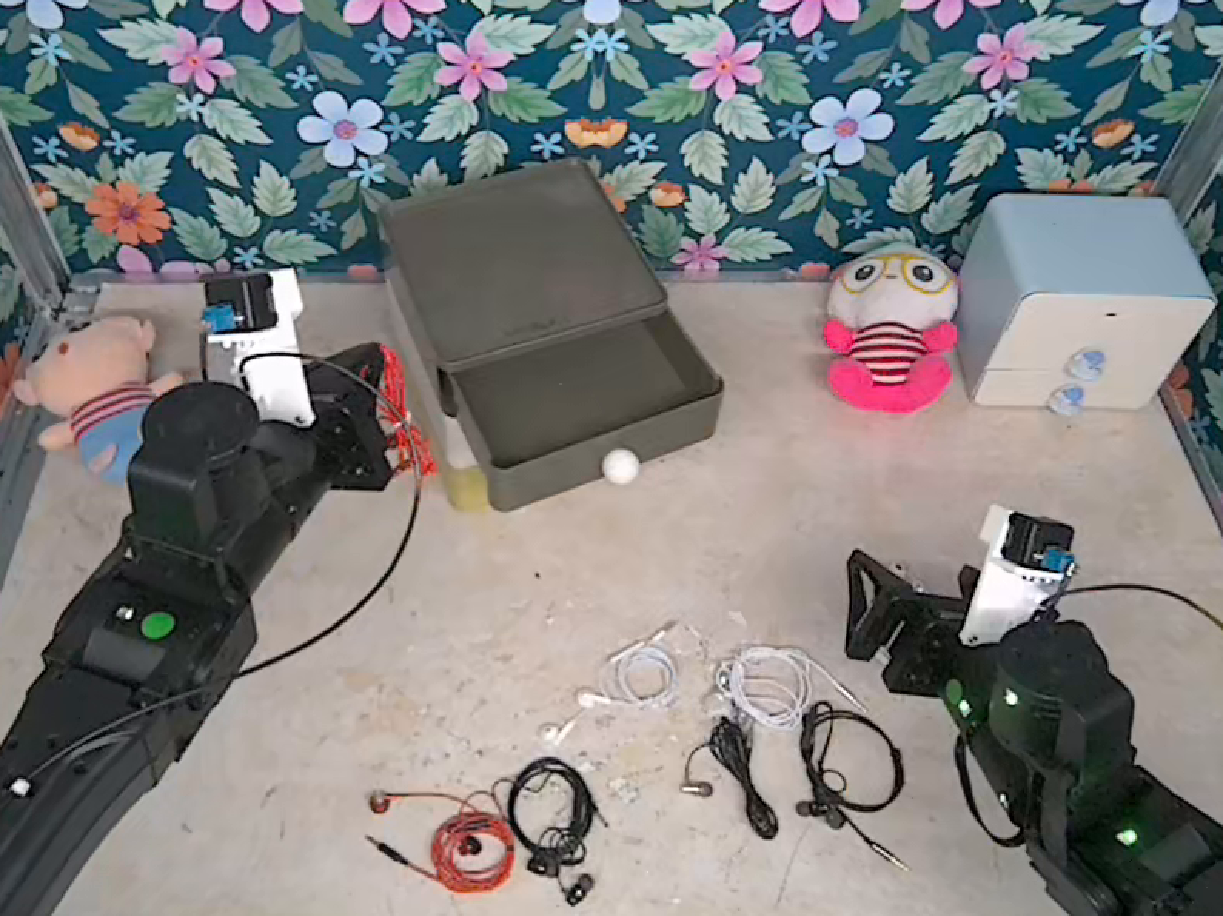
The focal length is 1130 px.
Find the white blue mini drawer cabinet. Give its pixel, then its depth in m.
(1065, 304), 1.006 m
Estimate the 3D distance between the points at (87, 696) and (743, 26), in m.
0.805
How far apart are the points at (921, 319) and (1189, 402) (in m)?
0.314
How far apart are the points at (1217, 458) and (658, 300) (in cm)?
63.1
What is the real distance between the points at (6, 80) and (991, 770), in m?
1.023
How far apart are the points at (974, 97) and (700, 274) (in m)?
0.333
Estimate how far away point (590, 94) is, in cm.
109.1
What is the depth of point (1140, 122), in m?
1.113
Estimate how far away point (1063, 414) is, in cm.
109.9
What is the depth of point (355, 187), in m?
1.175
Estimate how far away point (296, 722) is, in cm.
91.9
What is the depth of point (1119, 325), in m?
1.020
